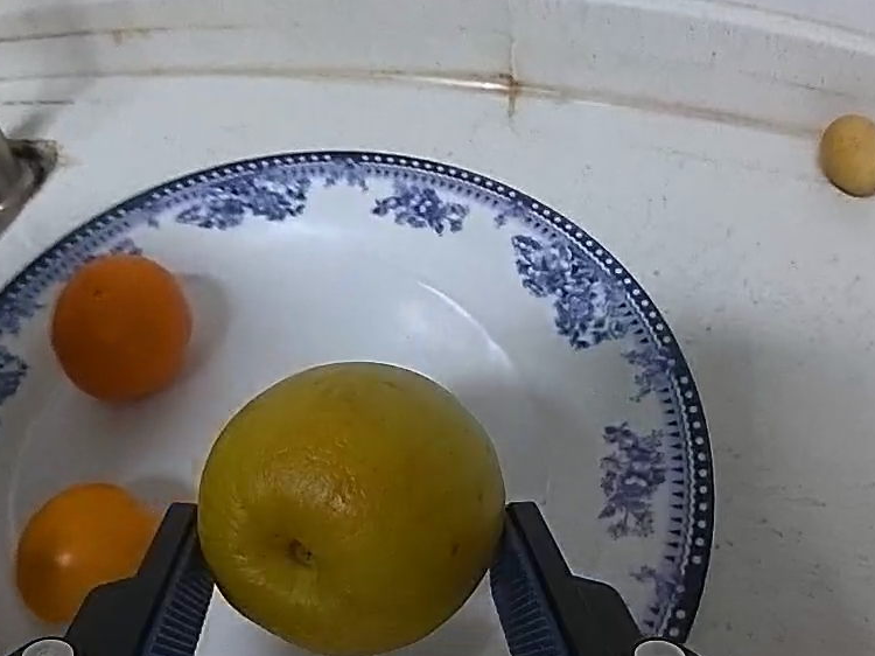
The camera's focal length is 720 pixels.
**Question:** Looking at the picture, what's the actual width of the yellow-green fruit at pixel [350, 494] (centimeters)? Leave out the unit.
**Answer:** 4.6

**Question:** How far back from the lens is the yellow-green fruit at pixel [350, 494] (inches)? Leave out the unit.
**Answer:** 3.8

